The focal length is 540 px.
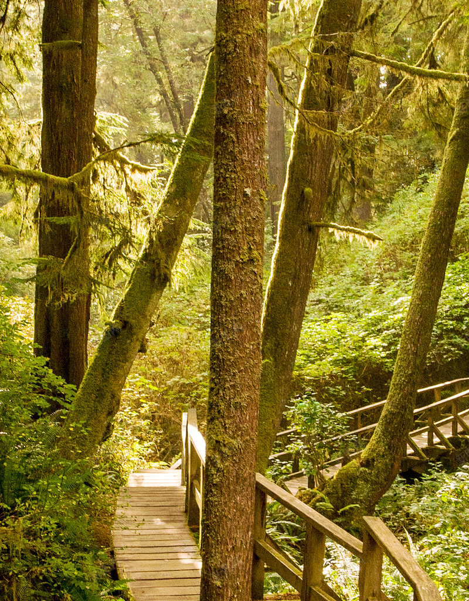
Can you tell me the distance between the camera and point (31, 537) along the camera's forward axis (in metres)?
3.83

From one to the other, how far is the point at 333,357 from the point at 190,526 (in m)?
7.91

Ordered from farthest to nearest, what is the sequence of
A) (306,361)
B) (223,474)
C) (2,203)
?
(2,203), (306,361), (223,474)

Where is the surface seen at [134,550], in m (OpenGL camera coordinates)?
(-1.06, -2.65, -5.73)

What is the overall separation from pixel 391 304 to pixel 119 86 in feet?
57.6

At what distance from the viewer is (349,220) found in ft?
32.7

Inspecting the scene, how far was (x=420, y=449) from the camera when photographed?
11.5m

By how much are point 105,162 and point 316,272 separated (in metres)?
3.34

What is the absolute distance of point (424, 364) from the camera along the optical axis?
361 inches

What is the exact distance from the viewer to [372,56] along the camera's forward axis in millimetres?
6762

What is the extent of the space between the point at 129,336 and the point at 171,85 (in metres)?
17.7

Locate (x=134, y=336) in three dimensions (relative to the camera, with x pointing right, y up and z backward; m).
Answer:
(-1.30, -0.46, -7.00)

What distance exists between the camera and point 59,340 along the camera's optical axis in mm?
7293

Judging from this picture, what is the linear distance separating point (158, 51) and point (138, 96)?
2.65 meters

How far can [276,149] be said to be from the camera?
2380cm

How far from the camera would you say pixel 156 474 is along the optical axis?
951cm

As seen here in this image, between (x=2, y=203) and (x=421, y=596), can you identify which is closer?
(x=421, y=596)

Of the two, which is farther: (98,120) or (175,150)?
(98,120)

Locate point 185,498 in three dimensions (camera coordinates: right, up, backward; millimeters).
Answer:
(-659, -2661, -7266)

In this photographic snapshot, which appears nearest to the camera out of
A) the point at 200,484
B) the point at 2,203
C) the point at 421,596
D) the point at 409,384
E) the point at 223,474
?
the point at 421,596

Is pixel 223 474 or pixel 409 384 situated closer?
pixel 223 474

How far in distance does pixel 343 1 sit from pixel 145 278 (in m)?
4.43

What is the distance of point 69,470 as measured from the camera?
432 cm
